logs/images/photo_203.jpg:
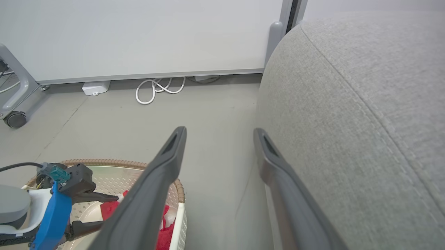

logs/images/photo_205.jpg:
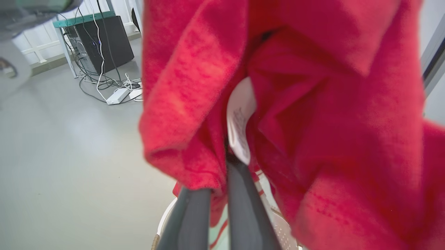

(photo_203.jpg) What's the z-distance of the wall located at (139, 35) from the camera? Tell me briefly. Looks like 543 mm.
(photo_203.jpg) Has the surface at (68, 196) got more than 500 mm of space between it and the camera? no
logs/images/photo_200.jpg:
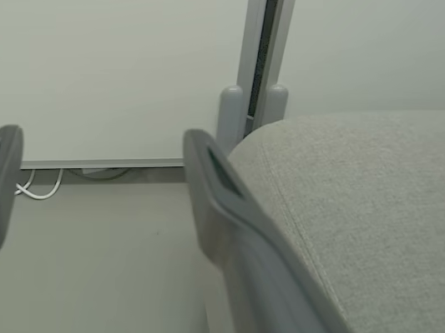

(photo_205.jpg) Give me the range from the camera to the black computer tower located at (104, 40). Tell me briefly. Somewhere near 1598 mm.
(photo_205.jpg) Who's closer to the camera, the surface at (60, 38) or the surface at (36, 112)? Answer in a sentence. The surface at (36, 112) sits closer.
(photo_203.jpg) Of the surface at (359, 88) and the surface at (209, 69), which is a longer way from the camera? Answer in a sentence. The surface at (209, 69) is farther.
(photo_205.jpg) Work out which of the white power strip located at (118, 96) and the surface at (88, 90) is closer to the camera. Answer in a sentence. The white power strip located at (118, 96) is closer.
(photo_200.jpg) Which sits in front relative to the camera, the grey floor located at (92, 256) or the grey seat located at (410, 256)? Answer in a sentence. The nearer one is the grey seat.
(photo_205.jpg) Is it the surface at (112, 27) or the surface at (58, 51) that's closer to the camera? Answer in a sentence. It looks like the surface at (112, 27) is nearer.
